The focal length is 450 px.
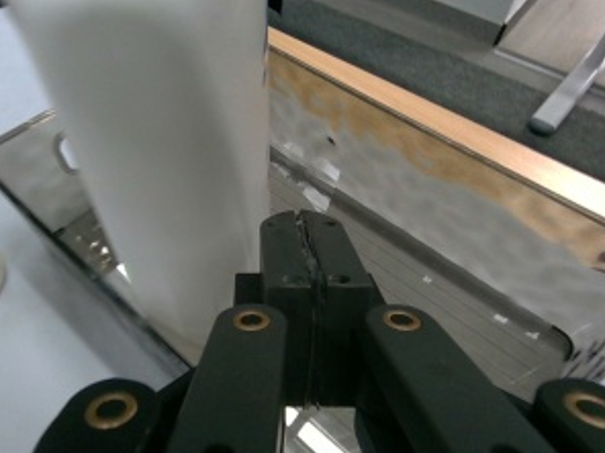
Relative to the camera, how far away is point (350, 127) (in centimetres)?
24.6

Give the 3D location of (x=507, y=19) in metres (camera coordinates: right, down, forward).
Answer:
(0.641, -0.654, 1.452)

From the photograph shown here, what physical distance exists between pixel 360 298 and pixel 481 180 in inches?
6.12

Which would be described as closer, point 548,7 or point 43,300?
point 43,300

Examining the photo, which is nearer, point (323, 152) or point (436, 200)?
point (436, 200)

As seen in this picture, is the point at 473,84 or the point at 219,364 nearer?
the point at 219,364

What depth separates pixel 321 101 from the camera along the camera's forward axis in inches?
9.75

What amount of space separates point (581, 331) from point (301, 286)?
0.207 metres

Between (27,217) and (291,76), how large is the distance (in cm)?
15.6

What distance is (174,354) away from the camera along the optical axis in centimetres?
13.7

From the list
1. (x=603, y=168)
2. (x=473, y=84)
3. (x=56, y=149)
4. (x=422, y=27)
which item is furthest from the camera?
(x=422, y=27)

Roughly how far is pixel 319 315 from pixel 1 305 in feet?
0.729

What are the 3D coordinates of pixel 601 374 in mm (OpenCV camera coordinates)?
(120, 60, 191)

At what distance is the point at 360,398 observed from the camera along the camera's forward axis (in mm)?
79

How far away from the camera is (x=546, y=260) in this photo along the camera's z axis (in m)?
0.219

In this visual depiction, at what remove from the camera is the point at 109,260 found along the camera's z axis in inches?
9.23

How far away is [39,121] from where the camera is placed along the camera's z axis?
206mm

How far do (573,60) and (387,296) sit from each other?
60.46 inches

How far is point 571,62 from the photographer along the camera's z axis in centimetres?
143.9

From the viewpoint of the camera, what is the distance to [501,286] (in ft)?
0.812

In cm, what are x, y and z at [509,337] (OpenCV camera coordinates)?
(10.4, 5.7, 23.7)

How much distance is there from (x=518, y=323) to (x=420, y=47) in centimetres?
138.3

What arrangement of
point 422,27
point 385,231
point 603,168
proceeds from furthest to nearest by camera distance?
point 422,27 → point 603,168 → point 385,231
